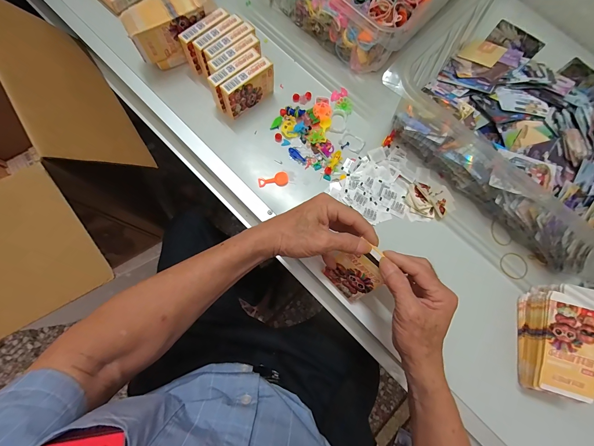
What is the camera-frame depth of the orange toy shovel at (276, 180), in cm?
44.7
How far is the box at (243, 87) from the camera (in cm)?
44.8
